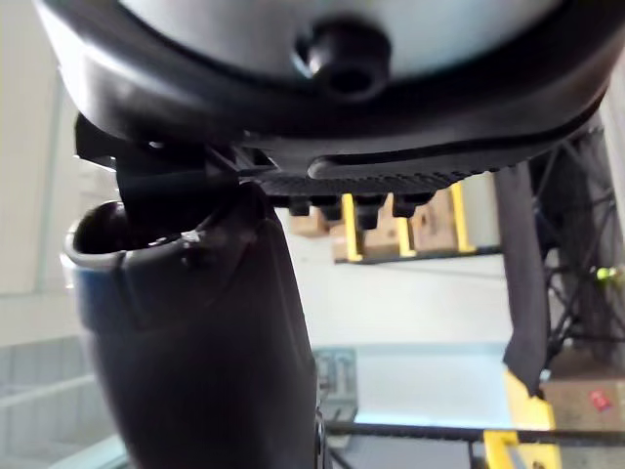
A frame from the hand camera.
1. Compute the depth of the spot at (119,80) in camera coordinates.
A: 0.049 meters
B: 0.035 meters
A
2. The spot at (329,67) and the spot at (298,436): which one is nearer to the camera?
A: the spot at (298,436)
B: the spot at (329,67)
B
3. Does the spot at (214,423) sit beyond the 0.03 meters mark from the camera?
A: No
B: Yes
B
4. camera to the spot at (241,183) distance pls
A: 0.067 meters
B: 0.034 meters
A
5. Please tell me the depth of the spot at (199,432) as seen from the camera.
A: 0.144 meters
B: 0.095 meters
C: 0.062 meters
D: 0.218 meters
C
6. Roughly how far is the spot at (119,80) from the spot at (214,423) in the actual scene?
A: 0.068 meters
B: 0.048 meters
A
